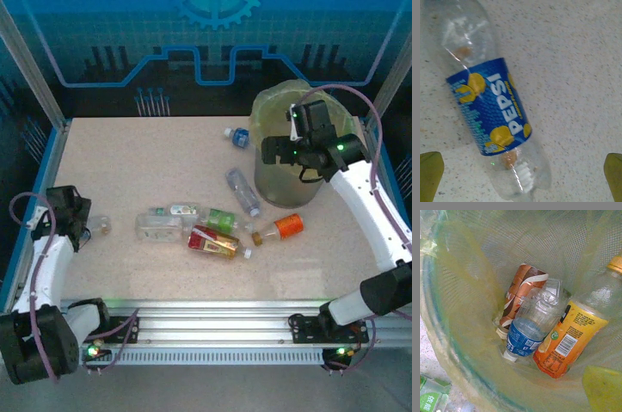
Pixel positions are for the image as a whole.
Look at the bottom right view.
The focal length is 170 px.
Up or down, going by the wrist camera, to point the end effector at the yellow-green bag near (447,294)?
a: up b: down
a
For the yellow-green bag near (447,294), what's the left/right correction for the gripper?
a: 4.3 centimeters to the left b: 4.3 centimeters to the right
a
